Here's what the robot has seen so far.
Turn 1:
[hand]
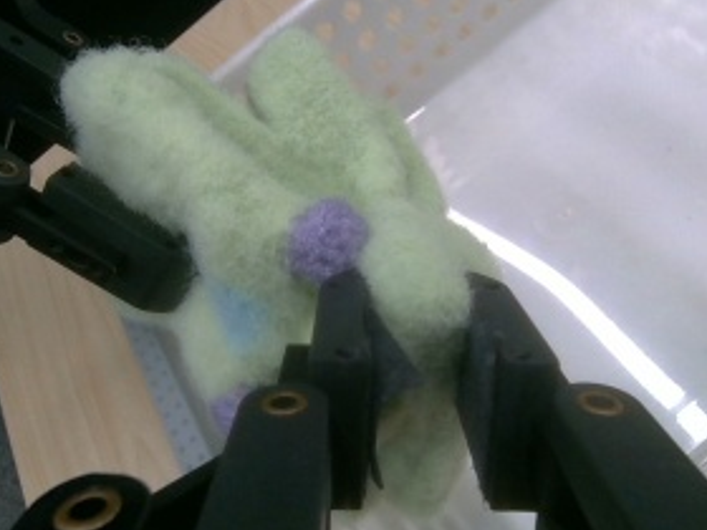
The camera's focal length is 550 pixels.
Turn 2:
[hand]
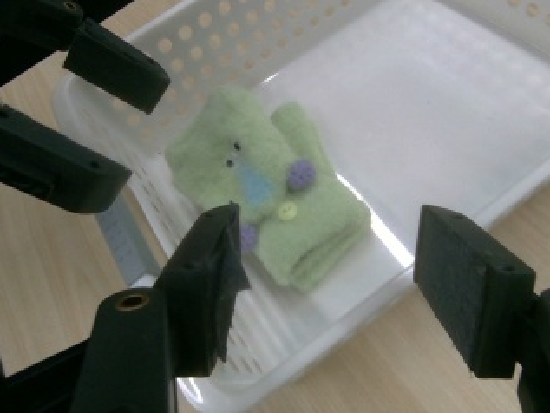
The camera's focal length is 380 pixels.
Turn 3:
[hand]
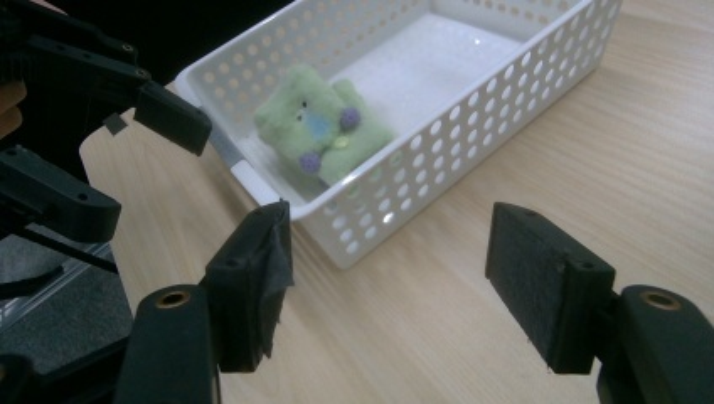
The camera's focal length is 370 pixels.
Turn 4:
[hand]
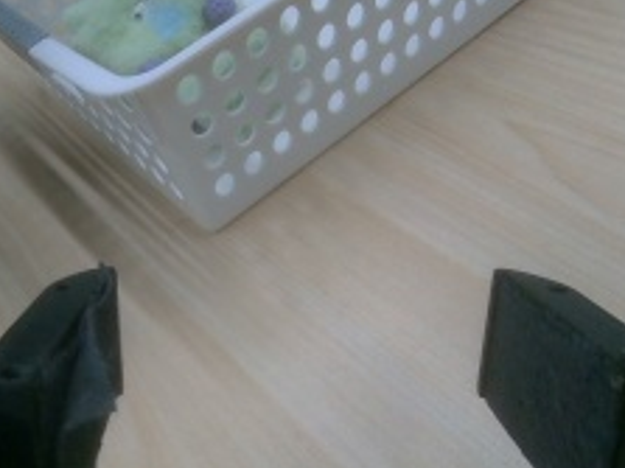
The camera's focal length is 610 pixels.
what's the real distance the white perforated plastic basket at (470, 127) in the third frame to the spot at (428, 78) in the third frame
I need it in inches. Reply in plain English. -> The white perforated plastic basket at (470, 127) in the third frame and the spot at (428, 78) in the third frame sit about 5.1 in from each other.
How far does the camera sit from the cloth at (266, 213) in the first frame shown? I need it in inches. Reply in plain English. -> The range from the camera to the cloth at (266, 213) in the first frame shown is 3.6 in.
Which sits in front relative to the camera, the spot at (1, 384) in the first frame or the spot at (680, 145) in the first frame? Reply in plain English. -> For the spot at (1, 384) in the first frame versus the spot at (680, 145) in the first frame, closer to the camera is the spot at (680, 145) in the first frame.
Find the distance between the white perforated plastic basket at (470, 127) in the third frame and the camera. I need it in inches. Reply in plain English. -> The distance from the camera to the white perforated plastic basket at (470, 127) in the third frame is 8.8 in.
